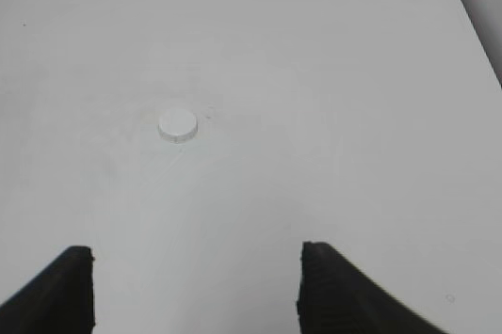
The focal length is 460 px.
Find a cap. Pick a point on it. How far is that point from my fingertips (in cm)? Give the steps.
Where the fingertips would meet: at (198, 279), depth ≈ 12.1 cm
Cap: at (177, 125), depth ≈ 46.5 cm
Ahead = object depth - fingertip depth = 46.5 - 12.1 = 34.4 cm
Right of the fingertips ≈ -2.4 cm
Down from the fingertips ≈ -8.3 cm
Straight-line distance = √(ahead² + right² + down²) = √(34.4² + (-2.4)² + (-8.3)²) = 35.5 cm
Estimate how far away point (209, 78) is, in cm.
51.4
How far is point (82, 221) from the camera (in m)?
0.401
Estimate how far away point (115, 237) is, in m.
0.391
